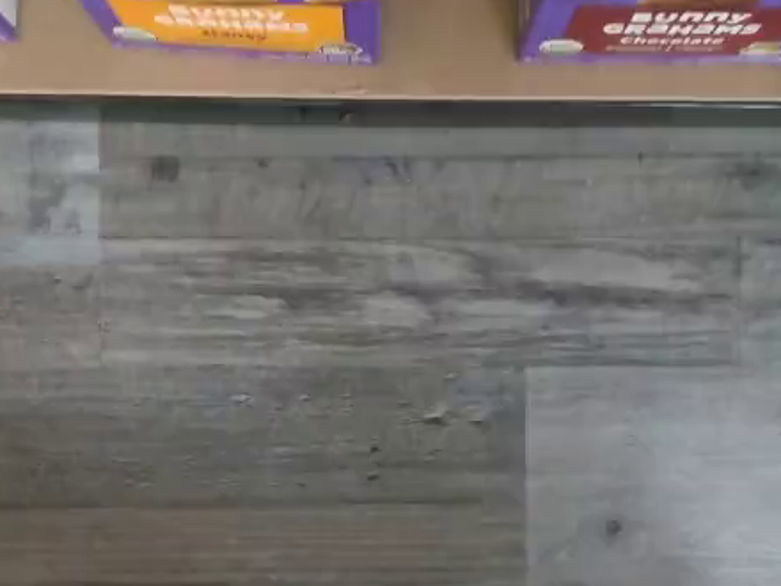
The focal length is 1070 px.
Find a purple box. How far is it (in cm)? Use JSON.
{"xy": [315, 20], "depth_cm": 48.8}
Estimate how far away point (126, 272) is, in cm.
62.3
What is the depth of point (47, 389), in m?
0.624
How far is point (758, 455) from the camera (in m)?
0.628
